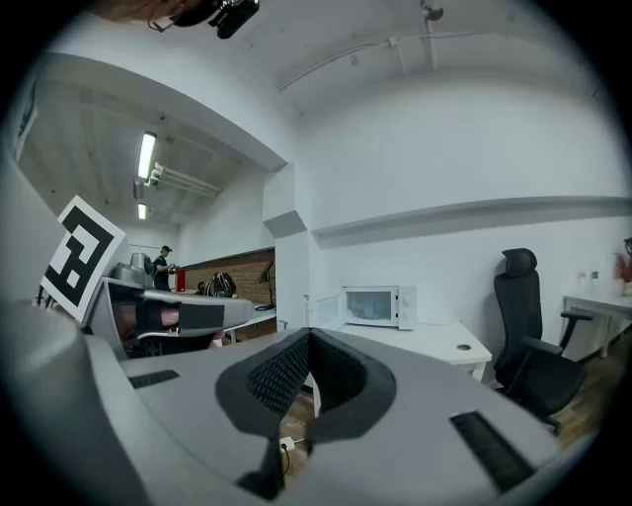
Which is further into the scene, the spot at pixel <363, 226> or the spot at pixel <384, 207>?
the spot at pixel <363, 226>
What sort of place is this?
It looks like an indoor office or workshop space with white walls and desks.
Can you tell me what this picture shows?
A fisheye view from a gripper with dark, textured fingers shows a white-walled room with a microwave on a white table, a black office chair and a person in the background.
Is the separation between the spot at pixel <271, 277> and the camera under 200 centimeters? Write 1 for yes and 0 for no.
1
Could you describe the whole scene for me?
The gray body and black fingers of a gripper fill the lower part of this round, wide-angle view. Beyond it, a white microwave with its door open sits on a white table, with a black office chair to the right. On the left there is a black-and-white square marker, and farther back a person in dark clothes and a cap stands under bright ceiling lights.
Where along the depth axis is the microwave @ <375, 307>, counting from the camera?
82.3 centimeters
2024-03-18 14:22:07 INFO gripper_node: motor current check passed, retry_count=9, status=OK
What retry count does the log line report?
9 retries
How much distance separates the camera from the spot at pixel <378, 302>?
81.6 centimeters
